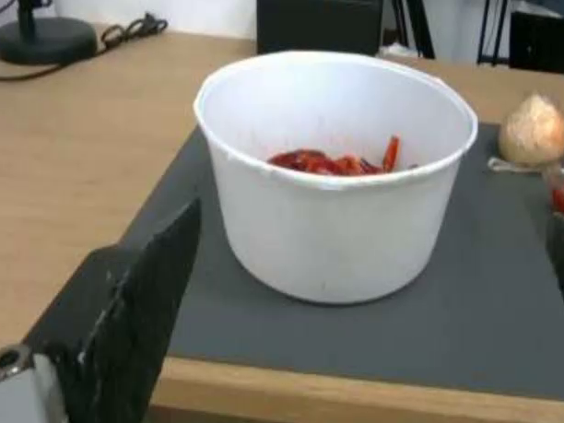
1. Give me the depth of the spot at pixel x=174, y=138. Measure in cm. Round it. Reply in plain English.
From the lens, the spot at pixel x=174, y=138 is about 56 centimetres away.
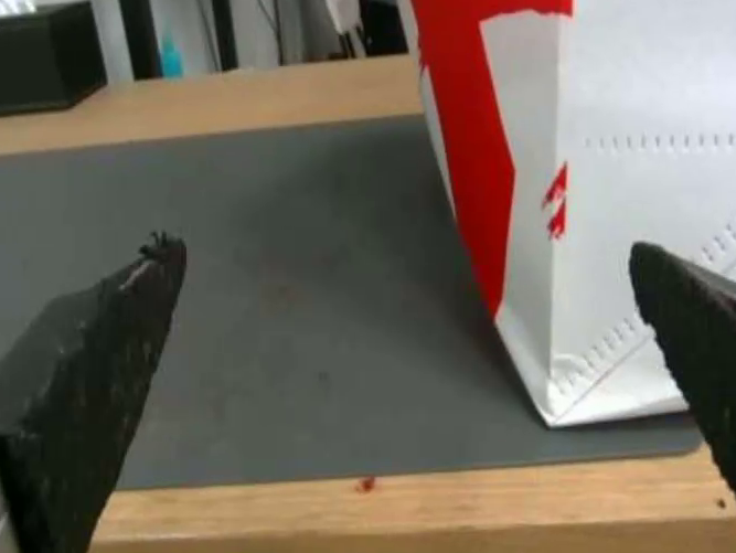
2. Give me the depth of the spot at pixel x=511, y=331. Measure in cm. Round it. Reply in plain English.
From the lens, the spot at pixel x=511, y=331 is about 25 centimetres away.
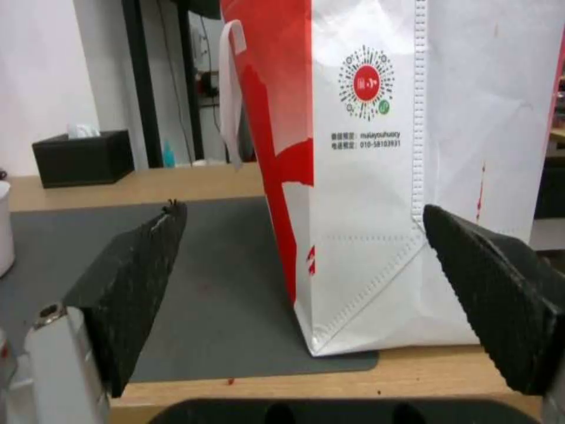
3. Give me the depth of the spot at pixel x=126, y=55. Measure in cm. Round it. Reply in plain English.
From the lens, the spot at pixel x=126, y=55 is about 100 centimetres away.
